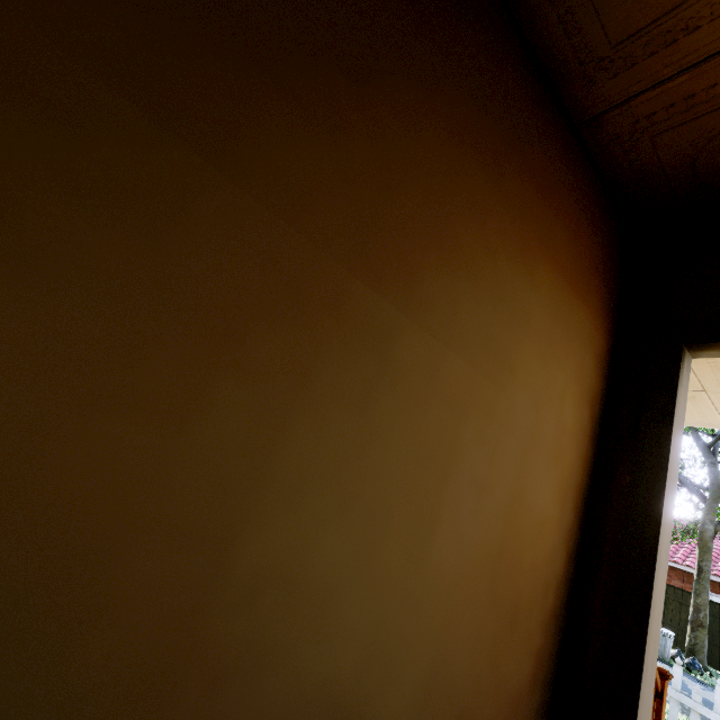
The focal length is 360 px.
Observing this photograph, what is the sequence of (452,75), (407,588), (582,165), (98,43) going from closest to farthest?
1. (98,43)
2. (407,588)
3. (452,75)
4. (582,165)

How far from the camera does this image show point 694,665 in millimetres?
12352

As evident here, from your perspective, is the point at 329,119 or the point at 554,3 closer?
the point at 329,119

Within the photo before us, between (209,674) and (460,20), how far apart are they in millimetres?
1951

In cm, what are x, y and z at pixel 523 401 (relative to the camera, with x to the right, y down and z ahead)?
(63, 16, 138)

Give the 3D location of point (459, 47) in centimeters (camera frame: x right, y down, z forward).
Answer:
(33, -105, 121)

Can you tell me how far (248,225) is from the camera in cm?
78

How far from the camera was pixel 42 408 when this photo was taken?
580 millimetres

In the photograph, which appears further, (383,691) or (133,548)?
(383,691)

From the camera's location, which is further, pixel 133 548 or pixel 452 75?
pixel 452 75

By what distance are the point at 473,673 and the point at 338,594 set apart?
2.22ft

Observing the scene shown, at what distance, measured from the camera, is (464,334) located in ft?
3.90

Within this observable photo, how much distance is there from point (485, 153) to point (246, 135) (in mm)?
886

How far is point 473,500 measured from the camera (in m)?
1.20

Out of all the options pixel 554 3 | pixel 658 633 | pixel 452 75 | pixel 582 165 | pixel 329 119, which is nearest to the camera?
pixel 329 119

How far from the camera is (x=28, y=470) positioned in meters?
0.57

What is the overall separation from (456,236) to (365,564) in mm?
1011

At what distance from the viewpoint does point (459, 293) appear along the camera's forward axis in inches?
46.5

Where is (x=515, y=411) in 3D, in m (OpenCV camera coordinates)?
(0.58, 0.19, 1.35)

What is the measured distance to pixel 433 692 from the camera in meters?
1.07

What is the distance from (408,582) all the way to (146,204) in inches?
44.2

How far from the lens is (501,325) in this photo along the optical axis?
4.30 ft

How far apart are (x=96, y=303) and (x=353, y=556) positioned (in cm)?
80
